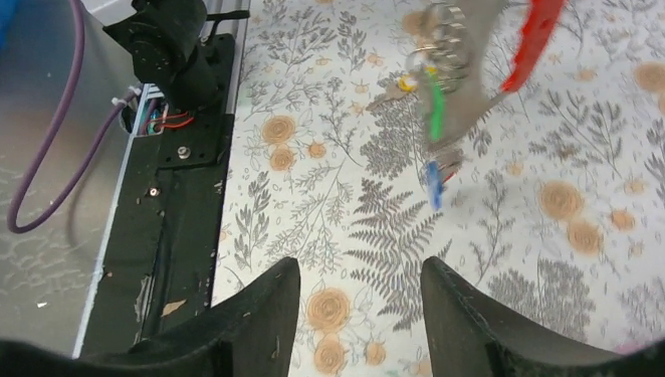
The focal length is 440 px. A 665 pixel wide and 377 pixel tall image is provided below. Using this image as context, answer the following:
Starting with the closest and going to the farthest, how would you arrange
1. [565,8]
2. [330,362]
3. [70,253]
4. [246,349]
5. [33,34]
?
[246,349] < [330,362] < [70,253] < [565,8] < [33,34]

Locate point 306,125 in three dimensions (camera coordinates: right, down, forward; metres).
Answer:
(-0.028, -0.071, 0.497)

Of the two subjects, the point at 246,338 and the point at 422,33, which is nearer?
the point at 246,338

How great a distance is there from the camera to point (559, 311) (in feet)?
1.14

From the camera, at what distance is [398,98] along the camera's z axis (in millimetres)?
490

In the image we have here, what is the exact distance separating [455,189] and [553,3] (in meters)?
0.22

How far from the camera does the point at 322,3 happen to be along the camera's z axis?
0.59m

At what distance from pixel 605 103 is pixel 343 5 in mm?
341

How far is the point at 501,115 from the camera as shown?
45.2 centimetres

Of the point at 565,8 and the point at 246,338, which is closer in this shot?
the point at 246,338

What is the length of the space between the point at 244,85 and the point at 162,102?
10.7 centimetres

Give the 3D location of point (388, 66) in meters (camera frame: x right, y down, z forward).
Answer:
(0.066, -0.142, 0.515)

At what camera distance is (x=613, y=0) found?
19.58 inches

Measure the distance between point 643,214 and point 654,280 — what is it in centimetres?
6.2

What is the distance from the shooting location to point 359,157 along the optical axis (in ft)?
1.51

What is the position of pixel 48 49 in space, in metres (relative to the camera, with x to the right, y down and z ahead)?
(-0.405, -0.198, 0.658)

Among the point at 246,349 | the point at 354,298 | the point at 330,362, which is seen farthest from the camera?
the point at 354,298

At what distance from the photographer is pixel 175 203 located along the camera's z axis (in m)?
0.48

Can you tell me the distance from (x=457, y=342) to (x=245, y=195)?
1.300 feet

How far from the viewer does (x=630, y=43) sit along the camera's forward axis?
463 mm

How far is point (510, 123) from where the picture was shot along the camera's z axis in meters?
0.45

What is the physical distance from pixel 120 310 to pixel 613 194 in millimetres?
482
